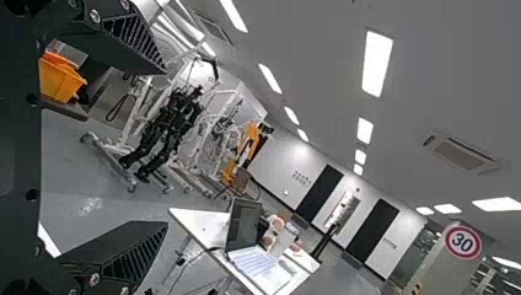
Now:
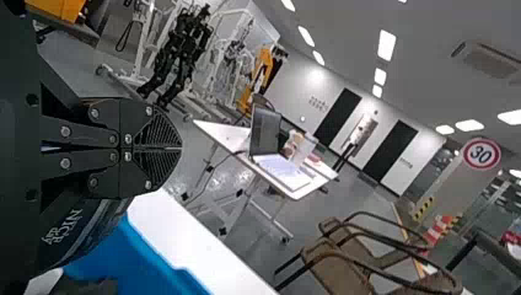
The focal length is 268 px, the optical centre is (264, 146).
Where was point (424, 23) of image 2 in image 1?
[397, 115]
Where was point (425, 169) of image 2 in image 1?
[409, 250]
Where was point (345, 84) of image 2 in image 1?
[328, 160]
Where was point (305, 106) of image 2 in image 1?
[288, 180]
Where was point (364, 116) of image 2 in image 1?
[346, 193]
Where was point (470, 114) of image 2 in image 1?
[446, 198]
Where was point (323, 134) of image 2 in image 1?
[306, 208]
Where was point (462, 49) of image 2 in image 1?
[432, 141]
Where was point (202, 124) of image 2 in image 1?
[178, 213]
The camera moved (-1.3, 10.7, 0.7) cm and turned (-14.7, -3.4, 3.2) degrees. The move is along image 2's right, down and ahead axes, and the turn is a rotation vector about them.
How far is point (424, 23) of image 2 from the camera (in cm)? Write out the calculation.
In image 1: (397, 115)
Lens distortion: small
Without the rotation = (397, 115) rotated by (14.7, 3.4, -3.2) degrees = (424, 30)
Disparity in y = 30 − 23 = 7 px, too small to triangulate
Estimated depth ≈ 352.2 cm
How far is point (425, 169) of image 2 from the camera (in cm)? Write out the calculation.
In image 1: (409, 250)
Lens distortion: small
Without the rotation = (409, 250) rotated by (14.7, 3.4, -3.2) degrees = (424, 170)
Disparity in x = 424 − 425 = -1 px, too small to triangulate
Estimated depth ≈ 788.2 cm
